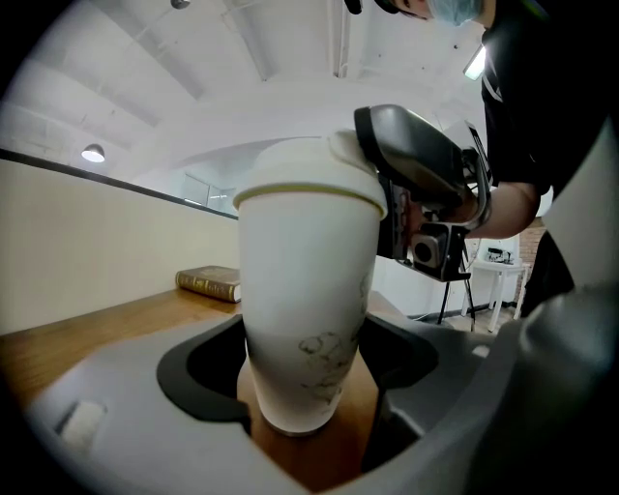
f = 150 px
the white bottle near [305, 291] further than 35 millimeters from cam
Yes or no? yes
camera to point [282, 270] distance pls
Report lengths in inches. 3 inches
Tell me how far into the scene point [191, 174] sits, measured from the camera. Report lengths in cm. 268 centimeters
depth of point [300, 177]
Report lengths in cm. 6 centimeters
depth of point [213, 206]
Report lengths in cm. 357 centimeters
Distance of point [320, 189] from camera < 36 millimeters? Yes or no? no
